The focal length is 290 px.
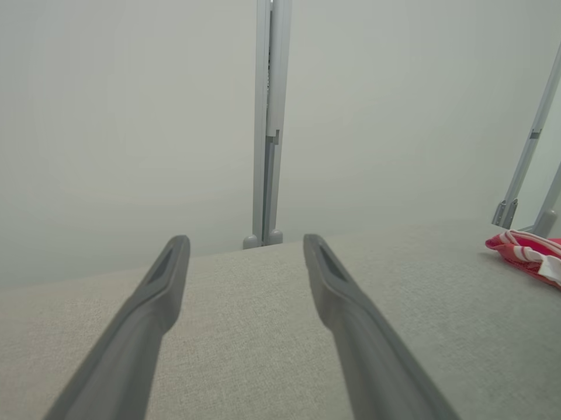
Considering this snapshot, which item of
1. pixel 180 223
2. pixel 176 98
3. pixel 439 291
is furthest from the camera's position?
pixel 180 223

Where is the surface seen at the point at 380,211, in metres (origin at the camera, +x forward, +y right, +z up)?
(0.908, 0.299, -0.006)

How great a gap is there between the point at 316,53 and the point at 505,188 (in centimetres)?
93.2

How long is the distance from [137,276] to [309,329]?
0.745ft

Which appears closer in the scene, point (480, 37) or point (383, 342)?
point (383, 342)

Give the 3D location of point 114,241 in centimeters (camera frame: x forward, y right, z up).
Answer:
(57.7, -35.4, -6.6)

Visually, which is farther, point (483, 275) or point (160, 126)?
point (160, 126)

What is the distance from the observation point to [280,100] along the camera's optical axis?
25.58 inches

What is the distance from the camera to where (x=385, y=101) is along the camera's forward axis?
2.512 ft

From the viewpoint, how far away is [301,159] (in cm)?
72.8

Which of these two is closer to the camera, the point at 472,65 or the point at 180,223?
the point at 180,223

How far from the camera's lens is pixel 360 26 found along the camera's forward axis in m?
0.668

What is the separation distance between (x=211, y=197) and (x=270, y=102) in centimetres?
24.7

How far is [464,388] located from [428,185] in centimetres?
82.1

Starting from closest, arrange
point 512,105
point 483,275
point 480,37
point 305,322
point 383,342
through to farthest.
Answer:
point 383,342 → point 305,322 → point 483,275 → point 480,37 → point 512,105

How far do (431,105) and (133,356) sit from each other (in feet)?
3.107

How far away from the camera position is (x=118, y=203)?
0.556m

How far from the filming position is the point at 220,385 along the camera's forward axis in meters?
0.205

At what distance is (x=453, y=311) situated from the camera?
1.002 feet

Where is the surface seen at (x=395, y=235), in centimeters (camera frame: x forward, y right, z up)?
(49.7, 18.9, -4.4)

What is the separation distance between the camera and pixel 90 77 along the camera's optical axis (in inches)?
18.32

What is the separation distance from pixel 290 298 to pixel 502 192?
116.7cm

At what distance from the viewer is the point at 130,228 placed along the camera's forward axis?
0.585 metres
